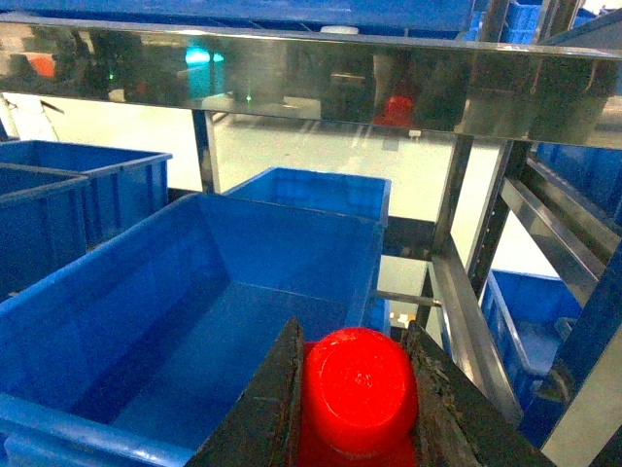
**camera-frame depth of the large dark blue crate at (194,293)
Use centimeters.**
about 67.5 cm

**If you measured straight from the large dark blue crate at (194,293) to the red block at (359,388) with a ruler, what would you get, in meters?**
about 0.635 m

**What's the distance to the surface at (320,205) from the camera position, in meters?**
about 1.067 m

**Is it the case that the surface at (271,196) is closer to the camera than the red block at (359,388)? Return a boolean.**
false

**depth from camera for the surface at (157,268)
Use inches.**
about 22.8 in

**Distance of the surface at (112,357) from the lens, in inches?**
about 20.0 in

